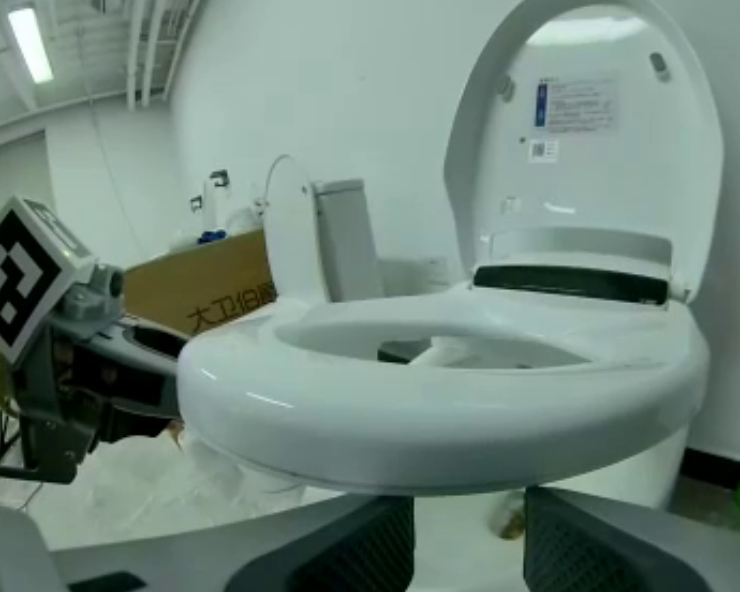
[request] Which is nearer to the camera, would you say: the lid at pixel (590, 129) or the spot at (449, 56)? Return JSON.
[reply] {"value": "lid at pixel (590, 129)"}
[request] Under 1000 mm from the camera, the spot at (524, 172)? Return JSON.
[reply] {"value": true}
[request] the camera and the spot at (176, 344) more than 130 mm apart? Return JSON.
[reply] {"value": true}
